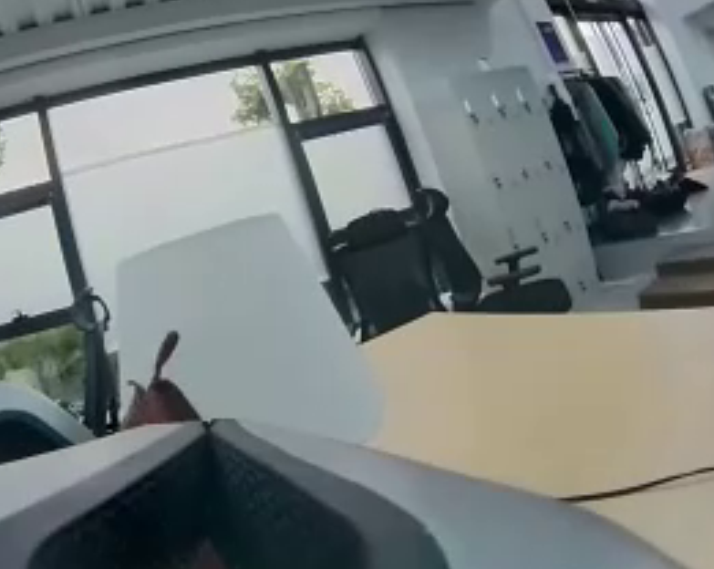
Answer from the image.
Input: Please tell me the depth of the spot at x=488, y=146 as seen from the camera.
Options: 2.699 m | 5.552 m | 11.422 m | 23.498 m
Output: 2.699 m
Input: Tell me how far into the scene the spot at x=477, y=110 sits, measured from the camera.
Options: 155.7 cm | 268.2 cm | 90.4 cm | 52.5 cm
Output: 268.2 cm
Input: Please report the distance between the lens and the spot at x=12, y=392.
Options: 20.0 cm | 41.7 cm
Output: 20.0 cm
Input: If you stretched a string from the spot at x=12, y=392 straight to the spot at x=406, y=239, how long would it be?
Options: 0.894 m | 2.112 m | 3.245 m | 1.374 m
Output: 2.112 m
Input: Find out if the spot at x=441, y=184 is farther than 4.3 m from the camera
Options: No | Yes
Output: No
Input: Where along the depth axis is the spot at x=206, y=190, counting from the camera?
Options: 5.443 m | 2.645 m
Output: 2.645 m
